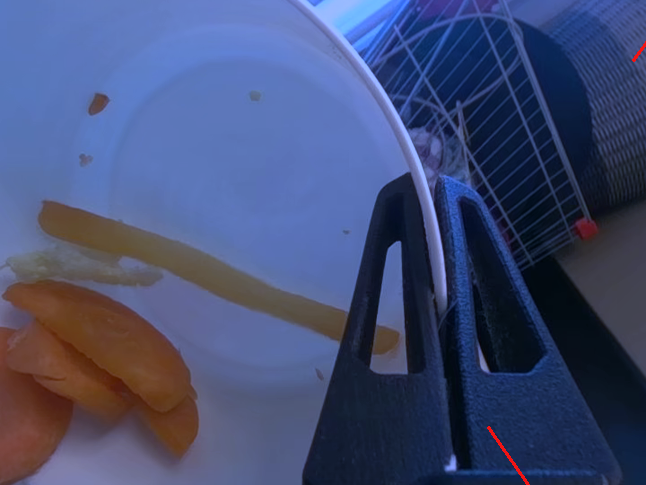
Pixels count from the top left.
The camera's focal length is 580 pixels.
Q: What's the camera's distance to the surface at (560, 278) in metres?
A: Roughly 1.043 m
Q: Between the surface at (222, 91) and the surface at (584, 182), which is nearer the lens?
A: The surface at (222, 91)
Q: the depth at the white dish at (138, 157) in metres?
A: Roughly 0.158 m
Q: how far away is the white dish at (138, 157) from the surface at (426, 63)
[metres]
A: Roughly 0.818 m
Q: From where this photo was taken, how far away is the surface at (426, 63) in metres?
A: Roughly 0.901 m
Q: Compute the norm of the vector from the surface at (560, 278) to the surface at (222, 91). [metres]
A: Roughly 1.018 m
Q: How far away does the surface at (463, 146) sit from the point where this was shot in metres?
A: Roughly 0.947 m
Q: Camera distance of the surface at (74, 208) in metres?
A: Roughly 0.150 m
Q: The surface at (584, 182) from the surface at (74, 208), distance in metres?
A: Roughly 0.974 m
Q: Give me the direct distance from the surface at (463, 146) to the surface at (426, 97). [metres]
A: Roughly 0.103 m
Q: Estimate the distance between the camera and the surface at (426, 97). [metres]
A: Roughly 0.929 m
